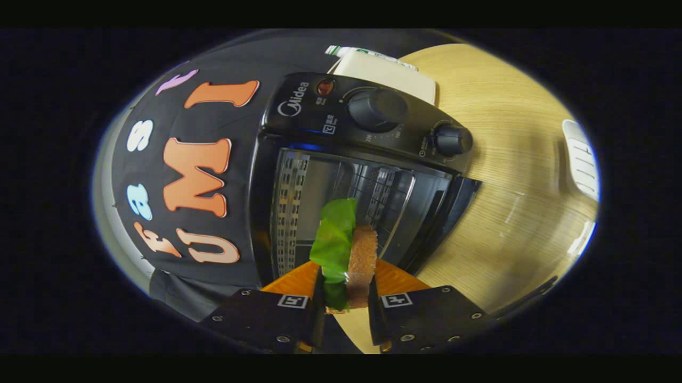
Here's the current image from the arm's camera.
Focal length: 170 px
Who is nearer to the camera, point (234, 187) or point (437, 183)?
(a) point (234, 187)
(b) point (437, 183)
b

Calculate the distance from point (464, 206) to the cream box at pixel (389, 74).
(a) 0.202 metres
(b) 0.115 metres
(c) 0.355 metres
a

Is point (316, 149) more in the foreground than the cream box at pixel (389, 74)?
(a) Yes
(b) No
a

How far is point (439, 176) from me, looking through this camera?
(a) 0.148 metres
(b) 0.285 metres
a

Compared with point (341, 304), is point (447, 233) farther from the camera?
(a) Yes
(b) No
a

